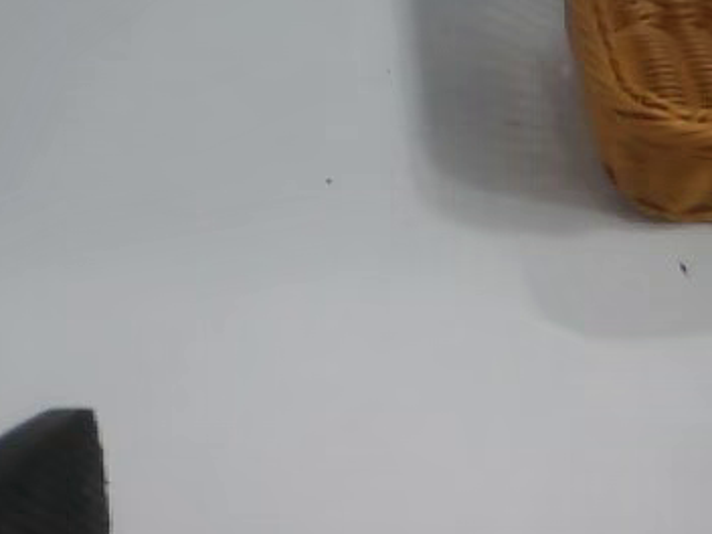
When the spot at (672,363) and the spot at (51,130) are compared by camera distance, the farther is the spot at (51,130).
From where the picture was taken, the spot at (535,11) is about 56.7 centimetres away.
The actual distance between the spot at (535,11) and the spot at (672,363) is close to 23.4 centimetres.
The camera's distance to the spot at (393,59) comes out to 54.4 centimetres.
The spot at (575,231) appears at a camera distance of 46.5 centimetres.
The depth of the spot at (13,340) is 43.7 centimetres.
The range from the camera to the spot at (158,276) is 45.5 centimetres.
